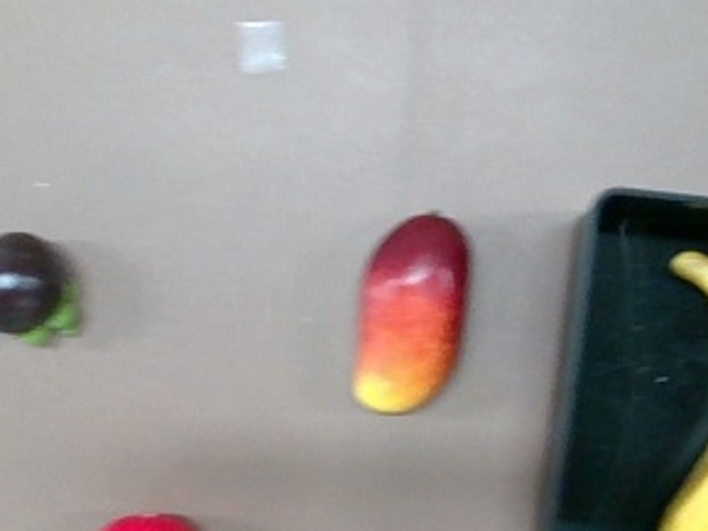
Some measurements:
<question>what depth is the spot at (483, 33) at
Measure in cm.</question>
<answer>59.1</answer>
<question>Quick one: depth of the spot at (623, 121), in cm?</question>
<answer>58.9</answer>
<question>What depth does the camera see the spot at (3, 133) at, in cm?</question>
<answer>61.0</answer>
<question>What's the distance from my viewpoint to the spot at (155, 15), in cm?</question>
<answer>60.1</answer>
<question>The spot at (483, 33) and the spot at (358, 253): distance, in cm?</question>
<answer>15.4</answer>
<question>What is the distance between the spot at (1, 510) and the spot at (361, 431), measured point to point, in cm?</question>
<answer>24.8</answer>
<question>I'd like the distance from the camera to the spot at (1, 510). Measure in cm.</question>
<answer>62.4</answer>
